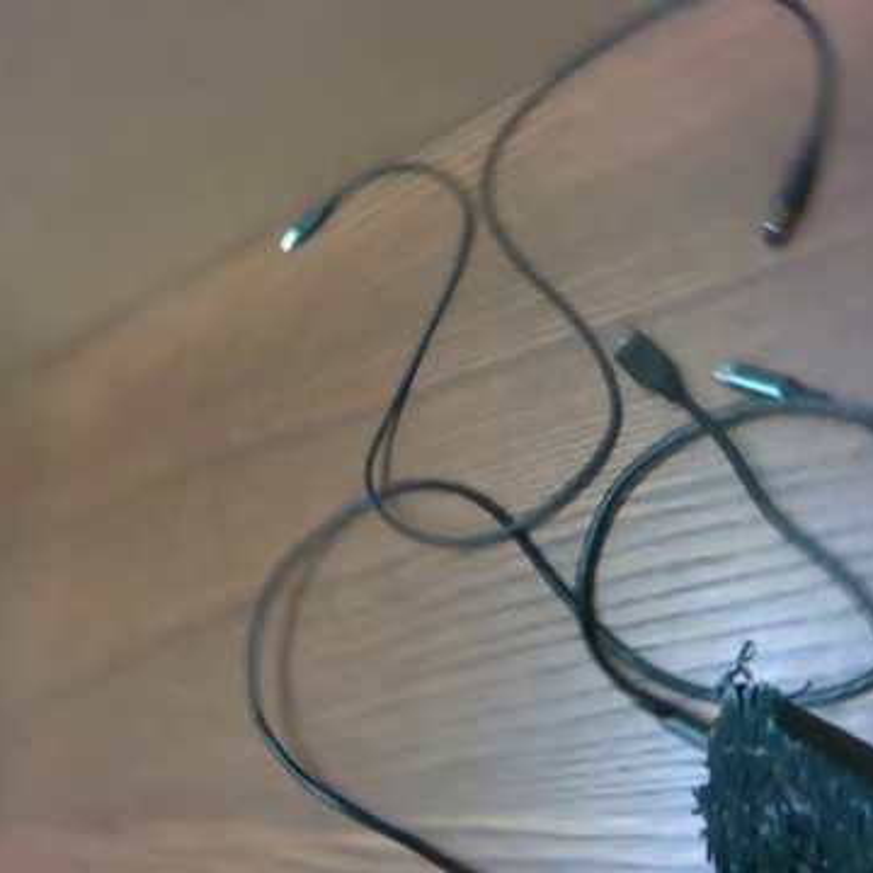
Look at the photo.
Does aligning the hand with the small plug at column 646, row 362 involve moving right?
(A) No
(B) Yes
B
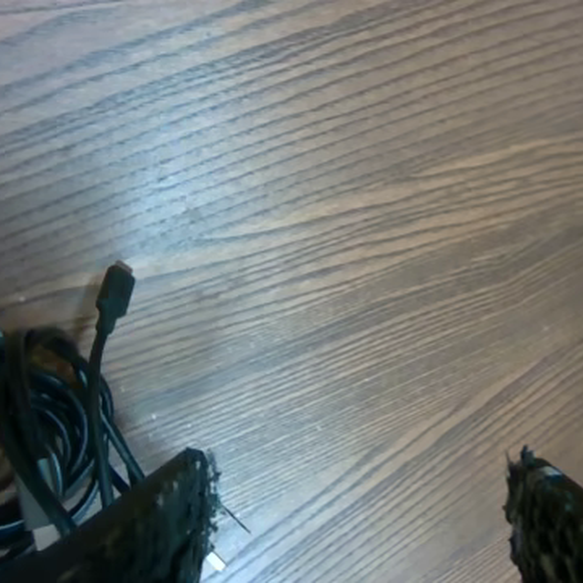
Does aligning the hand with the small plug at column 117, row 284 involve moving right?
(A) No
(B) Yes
A
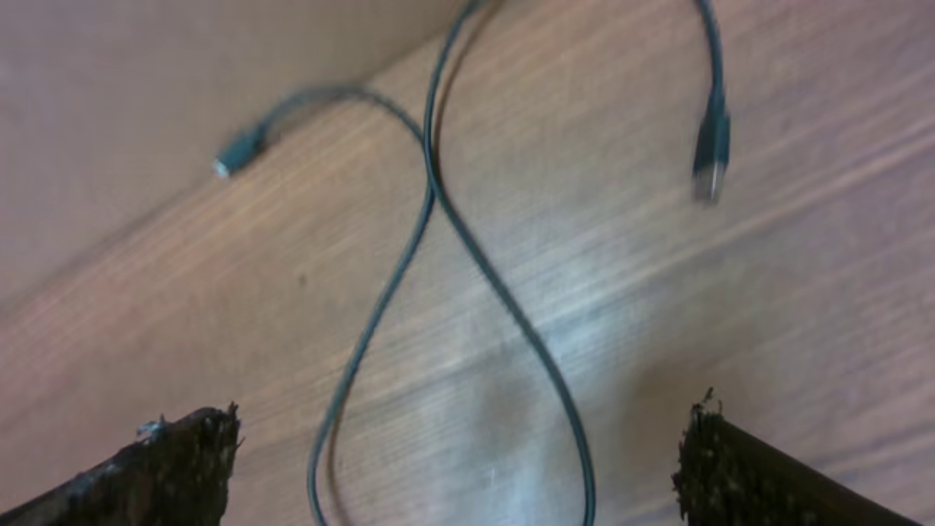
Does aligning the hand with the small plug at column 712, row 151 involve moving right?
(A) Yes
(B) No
A
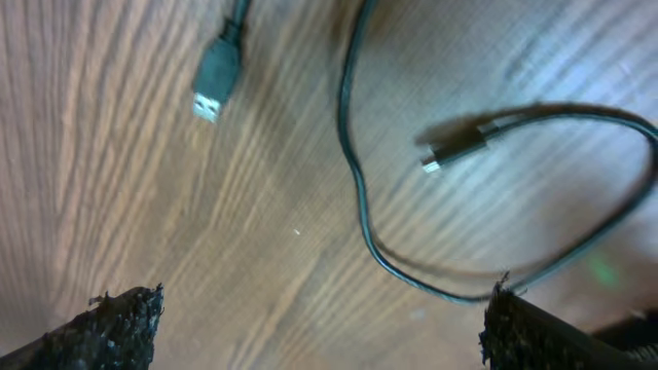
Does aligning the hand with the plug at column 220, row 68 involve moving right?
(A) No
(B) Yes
A
